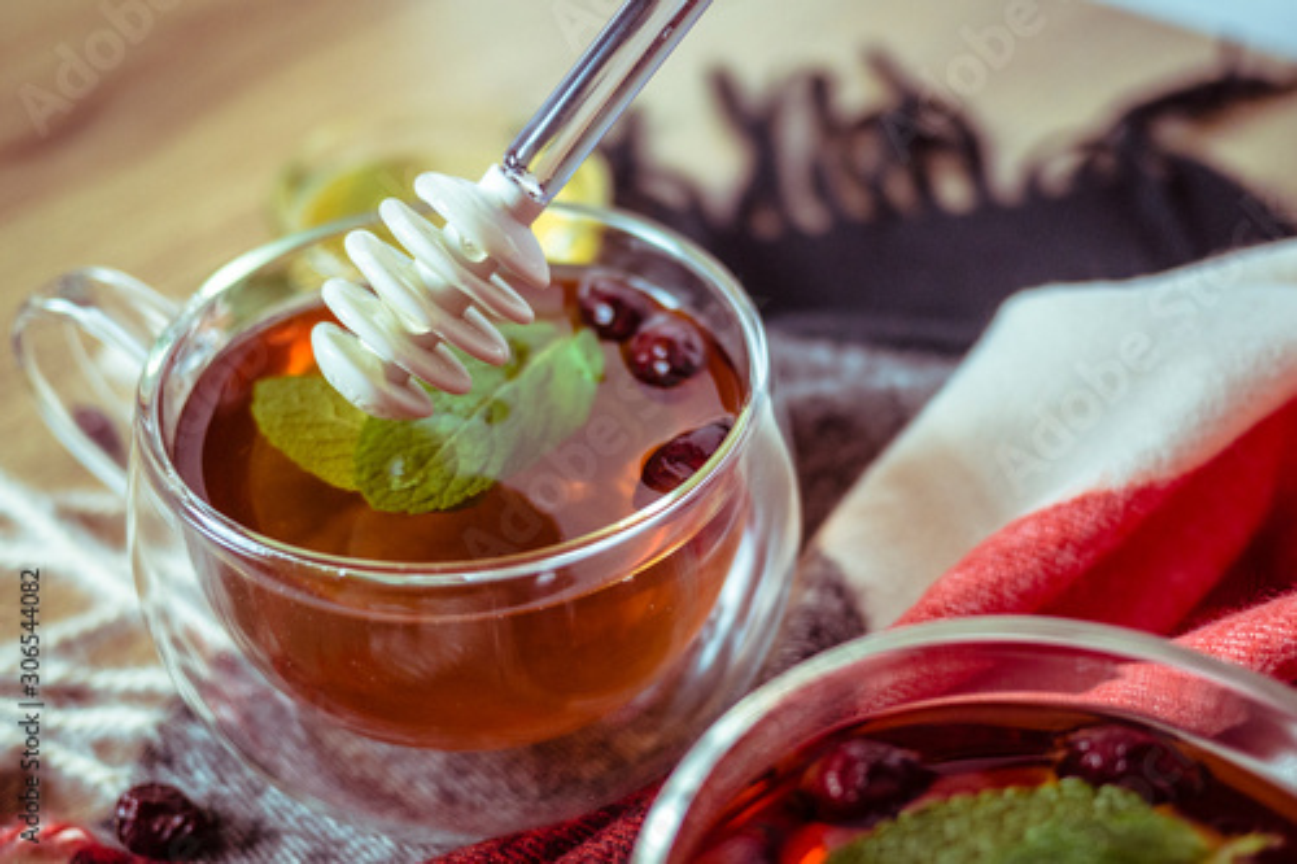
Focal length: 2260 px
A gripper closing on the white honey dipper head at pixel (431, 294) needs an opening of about 1.1 inches.
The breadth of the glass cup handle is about 0.9 inches.
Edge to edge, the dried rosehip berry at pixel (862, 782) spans 0.4 inches.
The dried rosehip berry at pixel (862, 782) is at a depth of 11.2 inches.
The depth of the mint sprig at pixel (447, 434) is 13.0 inches.
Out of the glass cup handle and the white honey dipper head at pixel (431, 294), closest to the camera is the white honey dipper head.
